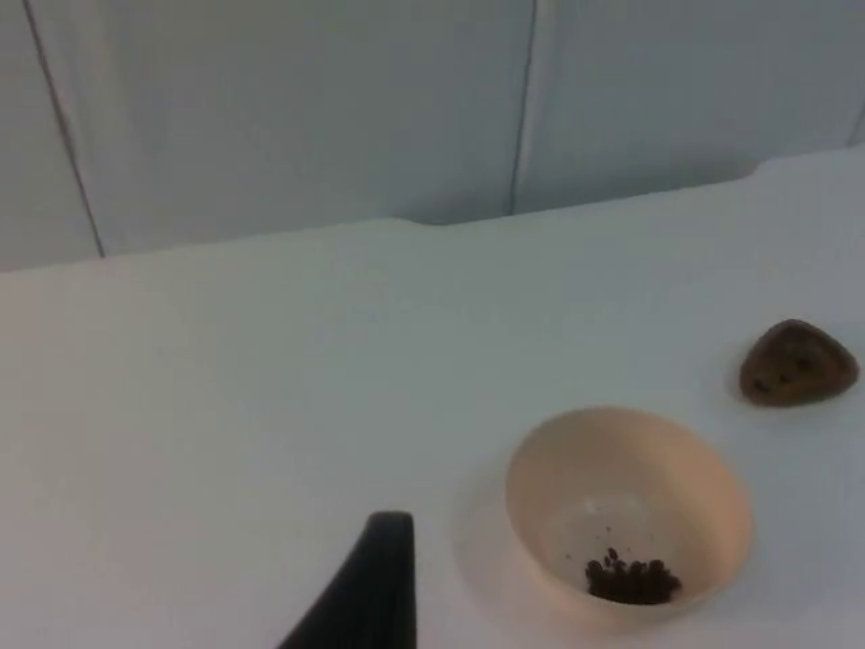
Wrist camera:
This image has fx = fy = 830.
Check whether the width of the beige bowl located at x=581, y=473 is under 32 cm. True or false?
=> True.
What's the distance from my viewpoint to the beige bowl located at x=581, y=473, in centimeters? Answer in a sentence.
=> The beige bowl located at x=581, y=473 sits 55.3 cm from the camera.
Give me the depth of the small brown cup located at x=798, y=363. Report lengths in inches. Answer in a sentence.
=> The estimated depth of the small brown cup located at x=798, y=363 from the camera is 25.4 in.
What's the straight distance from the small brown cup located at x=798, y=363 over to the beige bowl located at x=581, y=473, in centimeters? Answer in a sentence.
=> The 3D distance between the small brown cup located at x=798, y=363 and the beige bowl located at x=581, y=473 comes to 21.6 cm.
